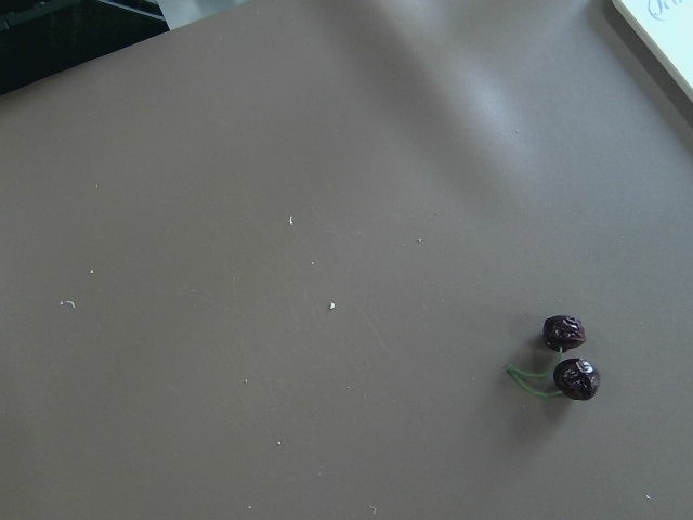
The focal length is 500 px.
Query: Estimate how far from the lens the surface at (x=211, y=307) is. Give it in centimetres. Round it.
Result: 35 centimetres from the camera.
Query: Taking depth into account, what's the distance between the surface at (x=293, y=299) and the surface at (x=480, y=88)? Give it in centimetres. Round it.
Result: About 23 centimetres apart.
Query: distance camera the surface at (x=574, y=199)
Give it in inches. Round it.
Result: 15 inches or so.
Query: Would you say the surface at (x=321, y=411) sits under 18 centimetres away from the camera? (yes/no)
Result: no
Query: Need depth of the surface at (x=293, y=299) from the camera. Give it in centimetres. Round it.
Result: Maybe 35 centimetres.
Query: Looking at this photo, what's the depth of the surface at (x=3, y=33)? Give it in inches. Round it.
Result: 14 inches.
